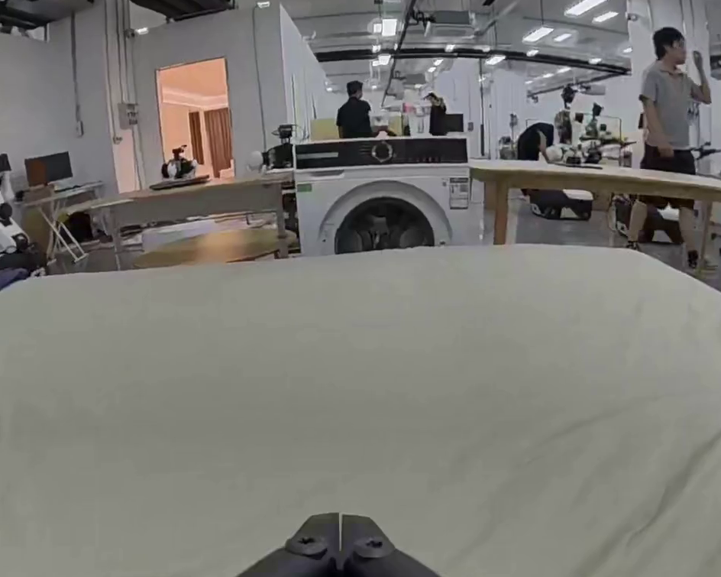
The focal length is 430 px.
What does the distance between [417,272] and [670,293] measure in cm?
50.2

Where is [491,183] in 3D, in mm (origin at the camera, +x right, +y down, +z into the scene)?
(443, -361, 1413)

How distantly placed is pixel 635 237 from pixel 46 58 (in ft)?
24.263

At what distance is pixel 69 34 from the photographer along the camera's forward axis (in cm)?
461.6

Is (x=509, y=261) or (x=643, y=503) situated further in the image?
(x=509, y=261)

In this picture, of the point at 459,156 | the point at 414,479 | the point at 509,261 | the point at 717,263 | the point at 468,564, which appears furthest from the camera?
the point at 717,263

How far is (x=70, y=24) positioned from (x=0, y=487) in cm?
697.9

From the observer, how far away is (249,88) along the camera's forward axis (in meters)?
5.739

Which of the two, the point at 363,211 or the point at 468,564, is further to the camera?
the point at 363,211

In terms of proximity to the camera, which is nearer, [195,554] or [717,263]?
[195,554]

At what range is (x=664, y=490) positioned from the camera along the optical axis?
0.260 metres

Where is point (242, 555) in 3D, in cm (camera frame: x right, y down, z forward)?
(-7.6, 17.1, 23.8)

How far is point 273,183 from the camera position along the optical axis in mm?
1524

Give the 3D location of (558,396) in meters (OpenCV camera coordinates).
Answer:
(0.201, 0.105, 0.402)

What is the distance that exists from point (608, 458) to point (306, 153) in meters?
1.277

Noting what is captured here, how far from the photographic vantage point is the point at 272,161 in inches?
108.02

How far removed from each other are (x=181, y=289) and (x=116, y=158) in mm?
5723

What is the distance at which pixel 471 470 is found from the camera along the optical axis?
12.30 inches

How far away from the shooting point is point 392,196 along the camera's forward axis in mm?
1416

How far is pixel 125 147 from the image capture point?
5499 mm

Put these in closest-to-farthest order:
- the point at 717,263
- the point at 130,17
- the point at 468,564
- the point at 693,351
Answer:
the point at 468,564 → the point at 693,351 → the point at 717,263 → the point at 130,17

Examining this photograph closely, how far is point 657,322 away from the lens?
56.9 centimetres

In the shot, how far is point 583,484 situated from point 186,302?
2.238 ft
